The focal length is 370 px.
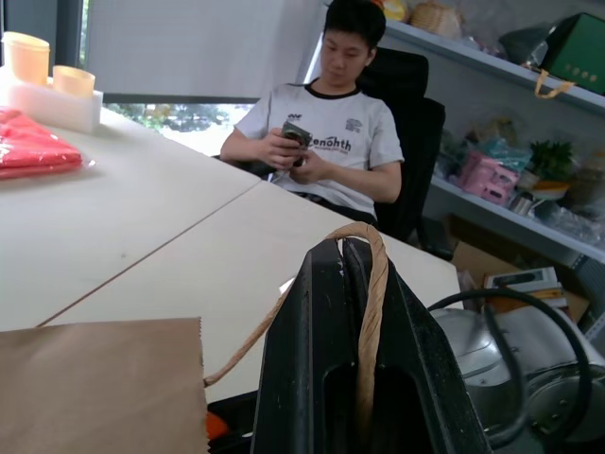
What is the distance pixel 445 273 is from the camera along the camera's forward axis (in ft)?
2.134

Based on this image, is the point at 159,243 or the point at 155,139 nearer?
the point at 159,243

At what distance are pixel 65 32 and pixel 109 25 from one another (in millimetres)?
102

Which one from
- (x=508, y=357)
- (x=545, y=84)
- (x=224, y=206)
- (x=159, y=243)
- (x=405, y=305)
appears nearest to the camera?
(x=405, y=305)

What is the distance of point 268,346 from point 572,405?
0.212m

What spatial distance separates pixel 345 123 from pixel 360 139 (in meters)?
0.065

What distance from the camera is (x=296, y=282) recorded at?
77mm

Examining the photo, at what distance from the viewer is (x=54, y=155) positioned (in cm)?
47.3

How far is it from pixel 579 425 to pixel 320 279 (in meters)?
0.207

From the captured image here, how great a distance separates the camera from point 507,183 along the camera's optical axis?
1441 mm

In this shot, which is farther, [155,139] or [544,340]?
[155,139]

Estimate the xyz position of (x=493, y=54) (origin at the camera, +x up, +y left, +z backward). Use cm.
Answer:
(63.8, -70.0, -136.2)

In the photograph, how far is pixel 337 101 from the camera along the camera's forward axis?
44.50 inches

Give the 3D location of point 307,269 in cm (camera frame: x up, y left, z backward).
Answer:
(-0.9, -0.1, -7.9)

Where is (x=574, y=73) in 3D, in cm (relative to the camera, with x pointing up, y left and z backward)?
(50.4, -88.1, -120.5)

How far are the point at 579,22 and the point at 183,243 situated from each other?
1402mm

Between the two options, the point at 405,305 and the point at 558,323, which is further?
the point at 558,323

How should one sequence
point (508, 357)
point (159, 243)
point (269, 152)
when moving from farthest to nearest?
point (269, 152) → point (159, 243) → point (508, 357)

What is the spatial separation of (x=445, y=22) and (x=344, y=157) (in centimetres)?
69.2

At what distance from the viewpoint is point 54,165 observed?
471 mm

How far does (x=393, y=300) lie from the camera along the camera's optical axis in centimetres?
6.9

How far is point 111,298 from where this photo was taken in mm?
325

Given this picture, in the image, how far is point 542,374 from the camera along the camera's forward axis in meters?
0.199
